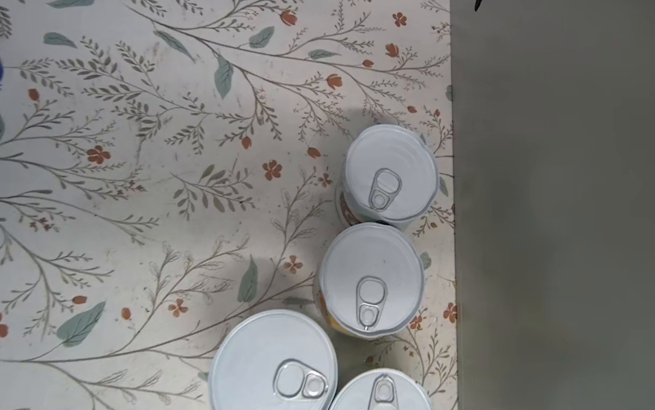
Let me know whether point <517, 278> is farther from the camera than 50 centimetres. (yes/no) No
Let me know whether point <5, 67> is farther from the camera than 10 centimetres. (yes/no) Yes
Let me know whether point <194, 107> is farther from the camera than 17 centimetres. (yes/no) Yes
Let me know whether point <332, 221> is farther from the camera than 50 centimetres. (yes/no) No
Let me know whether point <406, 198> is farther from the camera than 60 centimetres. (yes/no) No
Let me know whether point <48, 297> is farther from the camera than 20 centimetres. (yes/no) Yes
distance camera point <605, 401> The depth is 14.4 centimetres.
